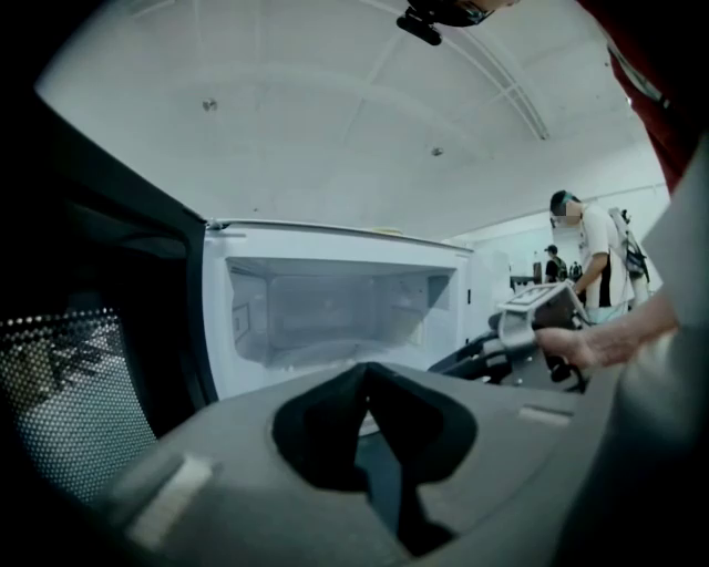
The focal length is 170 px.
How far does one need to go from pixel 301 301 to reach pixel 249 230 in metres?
0.28

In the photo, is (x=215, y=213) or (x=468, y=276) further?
(x=215, y=213)

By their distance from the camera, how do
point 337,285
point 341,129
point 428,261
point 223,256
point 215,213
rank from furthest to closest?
point 215,213 → point 341,129 → point 337,285 → point 428,261 → point 223,256

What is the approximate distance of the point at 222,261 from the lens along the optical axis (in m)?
0.11

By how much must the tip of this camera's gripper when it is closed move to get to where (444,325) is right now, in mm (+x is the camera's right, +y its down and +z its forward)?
(127, 17, 137)

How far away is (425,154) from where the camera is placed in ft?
8.61

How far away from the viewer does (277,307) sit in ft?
1.16

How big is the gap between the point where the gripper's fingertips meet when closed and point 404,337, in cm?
23.8

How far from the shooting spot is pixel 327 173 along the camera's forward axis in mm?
3111

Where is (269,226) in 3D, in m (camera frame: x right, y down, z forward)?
(-0.074, -0.045, 0.124)

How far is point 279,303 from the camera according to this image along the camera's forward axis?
1.168 ft

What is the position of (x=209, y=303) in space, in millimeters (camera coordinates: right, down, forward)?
(-122, 19, 108)

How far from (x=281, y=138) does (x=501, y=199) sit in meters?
4.02

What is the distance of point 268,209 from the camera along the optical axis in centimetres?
395.4

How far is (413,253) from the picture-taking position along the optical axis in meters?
0.18

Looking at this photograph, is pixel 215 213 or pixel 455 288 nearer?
pixel 455 288

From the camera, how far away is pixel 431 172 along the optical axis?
3.05m

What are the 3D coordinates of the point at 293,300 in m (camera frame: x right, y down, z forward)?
(-0.155, 0.045, 0.367)

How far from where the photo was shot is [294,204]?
13.017 ft

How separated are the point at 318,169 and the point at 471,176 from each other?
3149mm

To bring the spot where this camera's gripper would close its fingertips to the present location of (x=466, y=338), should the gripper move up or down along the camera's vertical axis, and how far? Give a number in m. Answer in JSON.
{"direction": "down", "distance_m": 0.034}

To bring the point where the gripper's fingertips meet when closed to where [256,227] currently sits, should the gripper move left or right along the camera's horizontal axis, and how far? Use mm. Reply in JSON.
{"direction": "left", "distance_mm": 93}

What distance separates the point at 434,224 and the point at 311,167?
3005 mm

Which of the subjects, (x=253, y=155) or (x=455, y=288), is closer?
(x=455, y=288)

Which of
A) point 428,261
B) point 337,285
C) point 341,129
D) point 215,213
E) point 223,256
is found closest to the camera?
point 223,256

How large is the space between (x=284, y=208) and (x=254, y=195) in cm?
88.4

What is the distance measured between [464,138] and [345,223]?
150.15 inches
